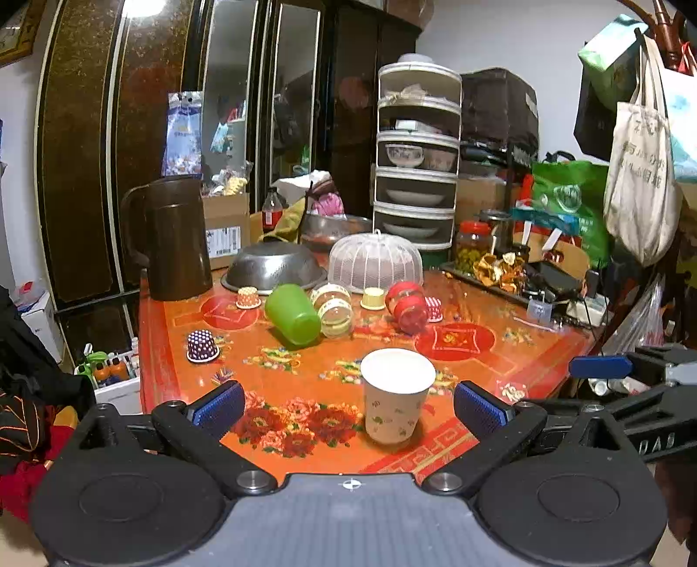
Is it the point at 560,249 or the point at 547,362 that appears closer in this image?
the point at 547,362

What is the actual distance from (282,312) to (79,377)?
892 millimetres

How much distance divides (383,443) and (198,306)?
1.555ft

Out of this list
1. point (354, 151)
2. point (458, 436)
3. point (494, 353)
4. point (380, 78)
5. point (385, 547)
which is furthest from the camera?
point (354, 151)

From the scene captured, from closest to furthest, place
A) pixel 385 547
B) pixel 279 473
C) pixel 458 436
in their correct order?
pixel 385 547 → pixel 279 473 → pixel 458 436

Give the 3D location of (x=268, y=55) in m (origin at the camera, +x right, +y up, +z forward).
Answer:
(-0.351, 1.120, 1.078)

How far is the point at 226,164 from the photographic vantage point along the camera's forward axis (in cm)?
117.6

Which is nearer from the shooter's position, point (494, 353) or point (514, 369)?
point (514, 369)

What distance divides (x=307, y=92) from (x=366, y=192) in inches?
25.50

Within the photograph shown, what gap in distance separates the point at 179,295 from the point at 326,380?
423mm

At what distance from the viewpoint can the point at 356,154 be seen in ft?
5.100

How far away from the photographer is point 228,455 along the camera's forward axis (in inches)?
2.72

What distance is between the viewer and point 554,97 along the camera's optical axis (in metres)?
1.022

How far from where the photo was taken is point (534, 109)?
3.471ft

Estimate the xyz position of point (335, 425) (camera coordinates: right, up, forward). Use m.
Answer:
(-0.014, -0.131, 0.348)

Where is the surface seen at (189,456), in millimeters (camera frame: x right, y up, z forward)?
(-40, -37, 68)

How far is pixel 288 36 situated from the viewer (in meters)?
1.080

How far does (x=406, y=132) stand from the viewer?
2.415ft

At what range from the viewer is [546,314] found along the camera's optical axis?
60.6 centimetres

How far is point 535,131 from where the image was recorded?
1096 millimetres

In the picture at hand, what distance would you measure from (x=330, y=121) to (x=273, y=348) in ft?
4.282

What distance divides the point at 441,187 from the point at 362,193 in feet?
3.025

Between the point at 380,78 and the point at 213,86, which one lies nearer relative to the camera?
the point at 380,78
